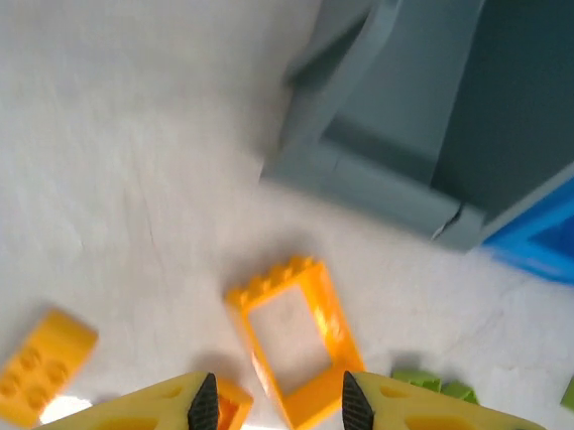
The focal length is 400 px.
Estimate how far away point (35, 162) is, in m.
0.220
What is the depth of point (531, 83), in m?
0.255
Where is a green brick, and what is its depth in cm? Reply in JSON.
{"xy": [462, 390], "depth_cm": 32.0}
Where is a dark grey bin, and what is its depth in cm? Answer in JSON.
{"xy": [440, 115], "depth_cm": 31.2}
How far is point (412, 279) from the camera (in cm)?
31.6
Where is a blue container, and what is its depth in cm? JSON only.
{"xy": [555, 241], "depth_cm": 36.6}
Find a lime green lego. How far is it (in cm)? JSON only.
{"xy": [427, 378], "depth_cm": 30.5}
